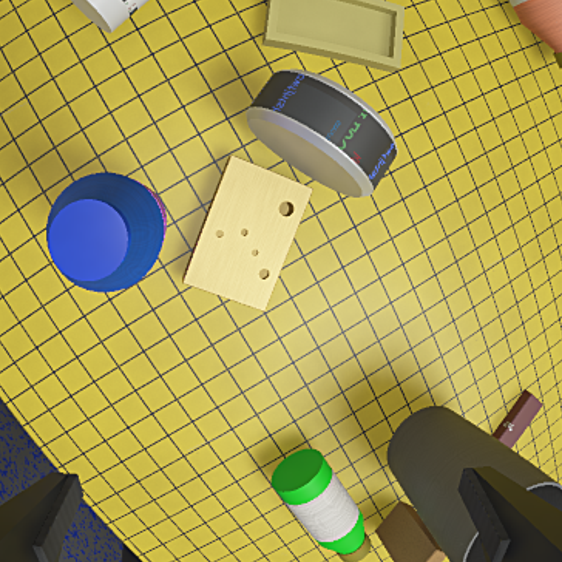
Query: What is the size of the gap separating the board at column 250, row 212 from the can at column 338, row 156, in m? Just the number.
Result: 0.006
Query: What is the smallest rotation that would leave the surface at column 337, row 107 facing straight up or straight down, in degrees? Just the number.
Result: 12
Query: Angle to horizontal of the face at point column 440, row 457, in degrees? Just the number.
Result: 87
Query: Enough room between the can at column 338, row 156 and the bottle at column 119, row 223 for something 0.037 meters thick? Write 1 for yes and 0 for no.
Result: 1
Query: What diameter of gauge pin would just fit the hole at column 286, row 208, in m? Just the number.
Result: 0.010
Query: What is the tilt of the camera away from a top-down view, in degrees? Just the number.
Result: 16
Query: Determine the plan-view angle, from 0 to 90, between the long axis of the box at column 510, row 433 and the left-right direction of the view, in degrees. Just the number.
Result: 53
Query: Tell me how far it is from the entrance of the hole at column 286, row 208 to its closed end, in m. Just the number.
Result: 0.014
